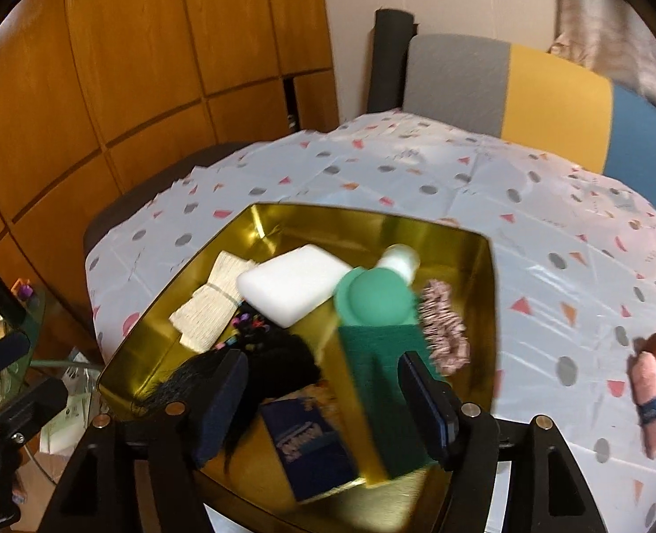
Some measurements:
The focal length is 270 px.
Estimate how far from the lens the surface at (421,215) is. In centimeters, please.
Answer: Roughly 34.9 centimeters
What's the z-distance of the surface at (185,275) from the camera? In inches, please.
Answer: Roughly 9.7 inches
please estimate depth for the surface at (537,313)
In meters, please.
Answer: Roughly 0.219 meters
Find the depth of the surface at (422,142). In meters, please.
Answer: Roughly 0.528 meters
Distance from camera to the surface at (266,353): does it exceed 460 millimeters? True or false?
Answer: False
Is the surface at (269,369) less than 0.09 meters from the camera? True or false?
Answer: False
